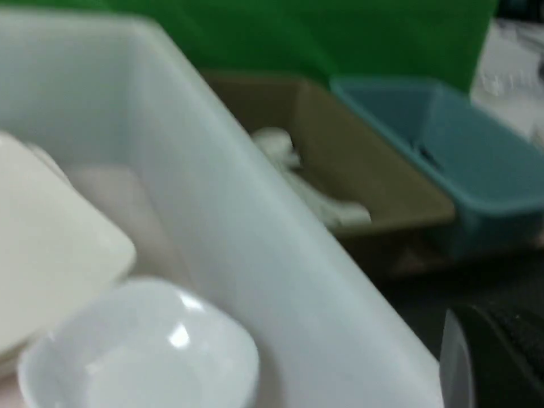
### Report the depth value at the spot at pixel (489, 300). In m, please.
0.496 meters

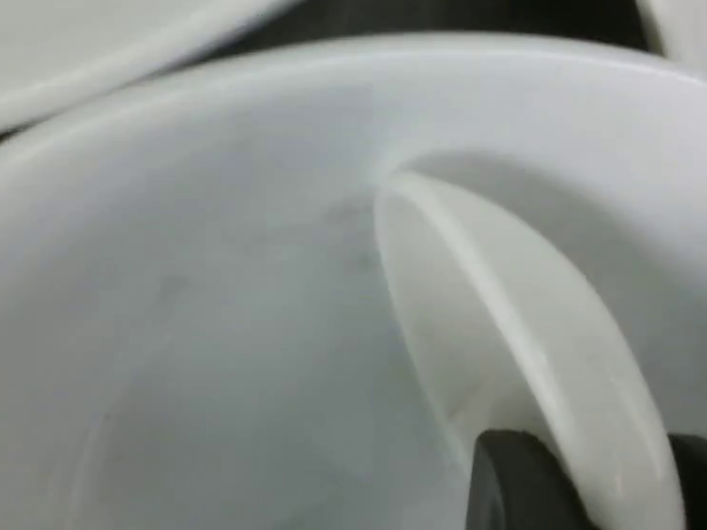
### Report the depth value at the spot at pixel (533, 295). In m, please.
0.104 meters

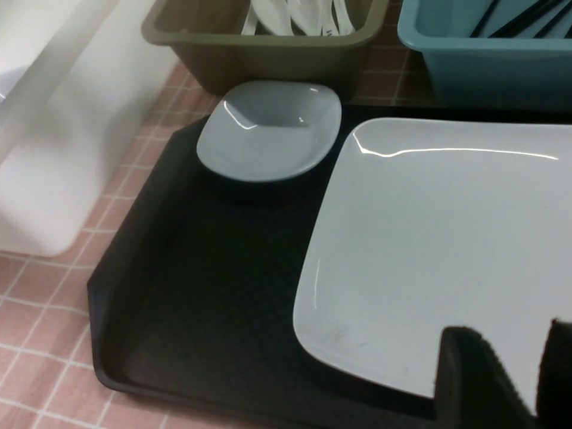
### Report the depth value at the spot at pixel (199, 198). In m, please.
0.512 meters

